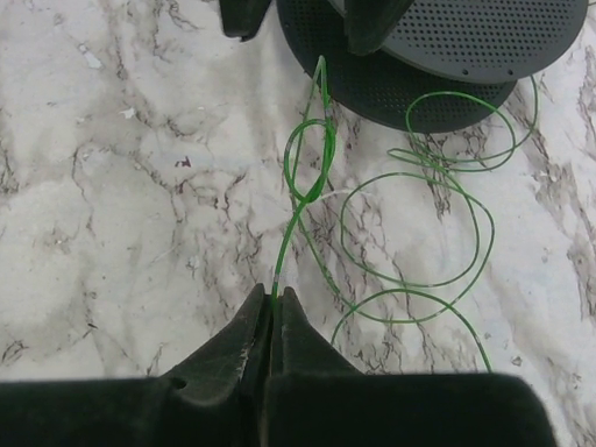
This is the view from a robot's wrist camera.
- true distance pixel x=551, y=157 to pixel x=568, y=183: 23 millimetres
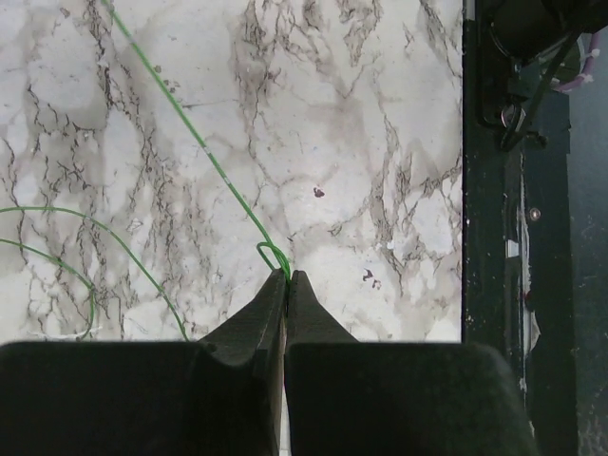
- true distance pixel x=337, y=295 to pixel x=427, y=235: 100 millimetres
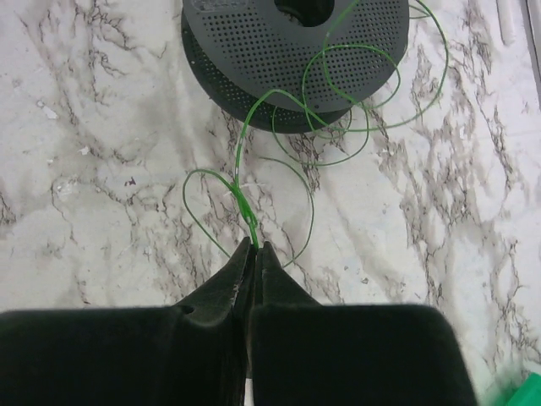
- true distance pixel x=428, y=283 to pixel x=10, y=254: 394 millimetres
